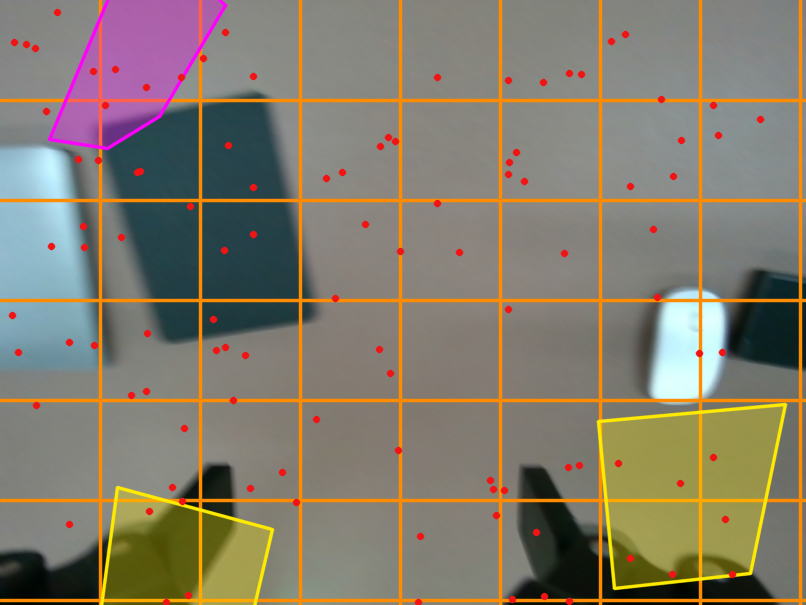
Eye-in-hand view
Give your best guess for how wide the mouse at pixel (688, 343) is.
6.4 centimeters
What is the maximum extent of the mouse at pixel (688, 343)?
11.2 centimeters
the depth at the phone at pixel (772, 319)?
44.3 centimeters
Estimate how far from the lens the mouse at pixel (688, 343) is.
44.3 centimeters
